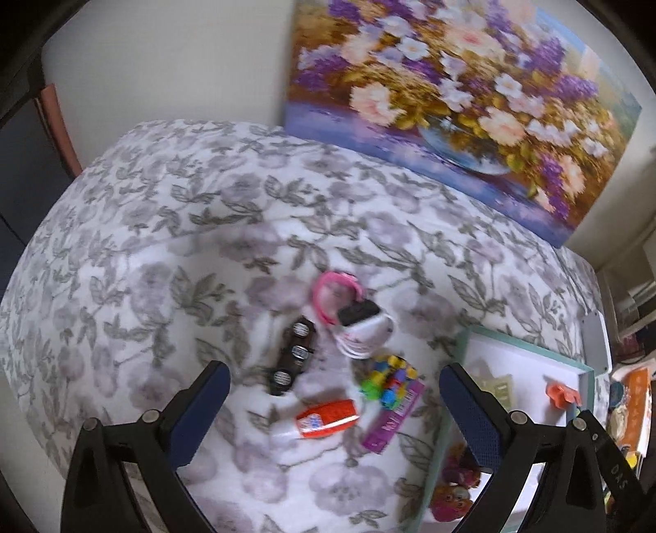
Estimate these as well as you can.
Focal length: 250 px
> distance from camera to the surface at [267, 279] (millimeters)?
263
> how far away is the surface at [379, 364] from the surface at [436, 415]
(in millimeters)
89
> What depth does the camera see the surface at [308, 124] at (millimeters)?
373
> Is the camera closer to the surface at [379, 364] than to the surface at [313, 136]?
Yes.
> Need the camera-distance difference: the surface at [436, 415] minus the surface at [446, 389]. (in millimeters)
114
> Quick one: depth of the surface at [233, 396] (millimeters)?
205
